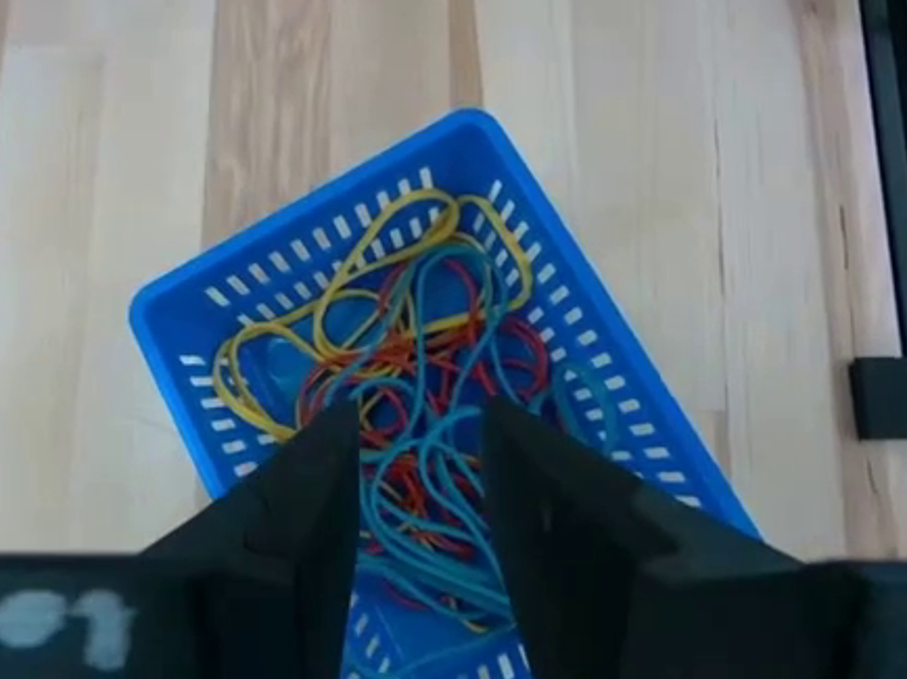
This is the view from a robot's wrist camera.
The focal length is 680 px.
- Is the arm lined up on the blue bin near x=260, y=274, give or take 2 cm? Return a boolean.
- False
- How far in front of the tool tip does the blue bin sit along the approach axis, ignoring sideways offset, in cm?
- Roughly 9.6 cm.
